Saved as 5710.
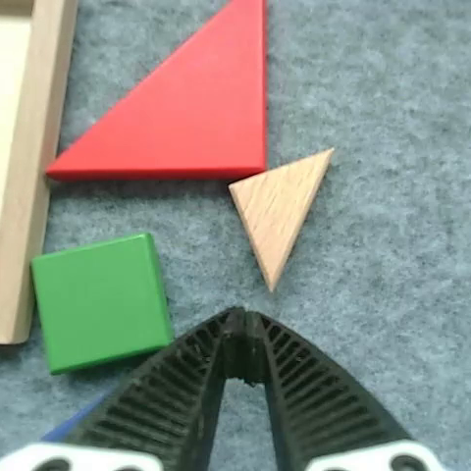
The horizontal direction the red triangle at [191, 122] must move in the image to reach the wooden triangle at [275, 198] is right.
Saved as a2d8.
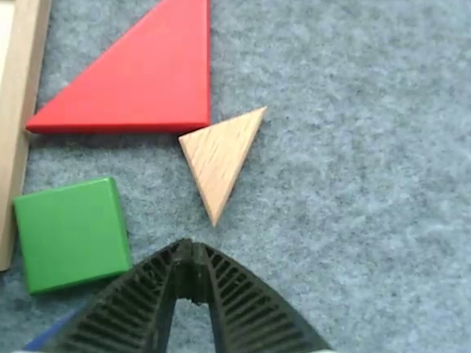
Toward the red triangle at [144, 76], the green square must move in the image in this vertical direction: up.
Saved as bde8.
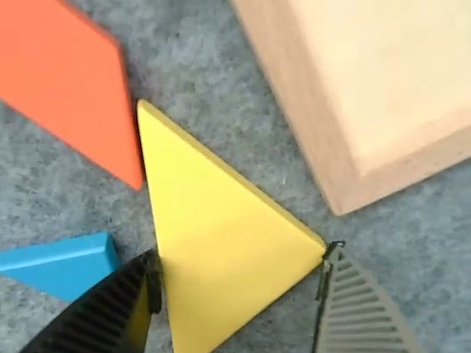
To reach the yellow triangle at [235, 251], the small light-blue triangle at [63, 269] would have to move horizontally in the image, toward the right.
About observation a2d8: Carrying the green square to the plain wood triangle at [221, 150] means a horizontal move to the right in the frame.
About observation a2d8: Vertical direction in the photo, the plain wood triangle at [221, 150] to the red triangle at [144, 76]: up.
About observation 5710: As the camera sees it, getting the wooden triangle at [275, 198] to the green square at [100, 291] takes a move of 0.050 m to the left, 0.027 m down and 0.003 m back.
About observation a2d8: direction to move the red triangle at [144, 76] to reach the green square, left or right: left
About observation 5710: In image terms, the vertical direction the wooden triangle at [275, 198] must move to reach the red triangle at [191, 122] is up.
